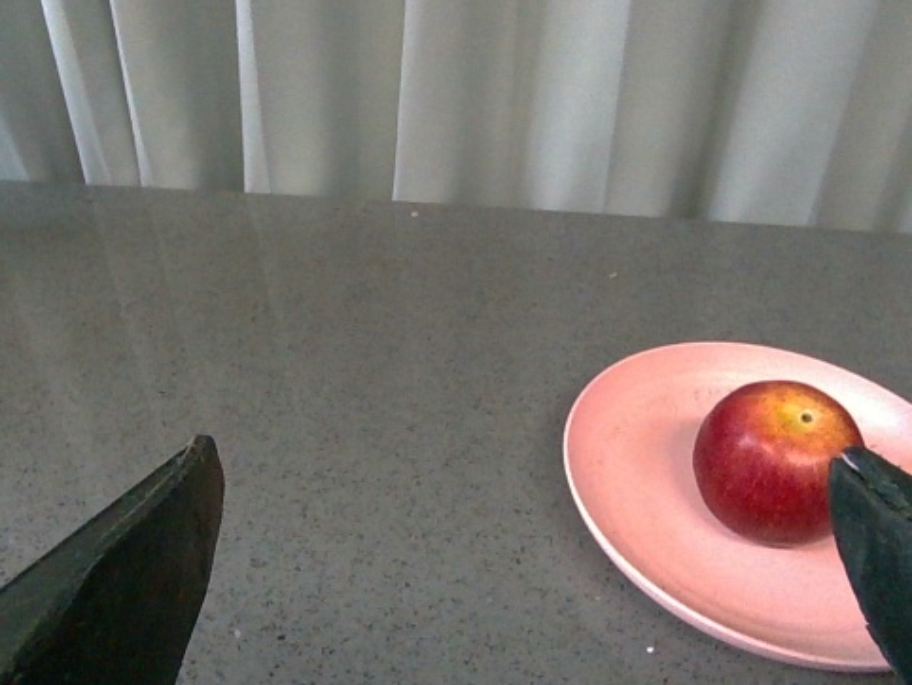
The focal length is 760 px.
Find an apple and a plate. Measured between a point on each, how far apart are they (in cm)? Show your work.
Apple: pixel (767, 441), depth ≈ 35.3 cm
Plate: pixel (649, 526), depth ≈ 39.3 cm
Offset in the image plane ≈ 6.8 cm
Depth offset = 39.3 − 35.3 = 4.0 cm
Total distance = √(offset in the image plane² + depth offset²) = √(6.8² + 4.0²) = 7.9 cm
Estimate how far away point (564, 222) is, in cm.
72.4
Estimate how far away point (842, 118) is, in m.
0.66
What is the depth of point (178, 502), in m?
0.09
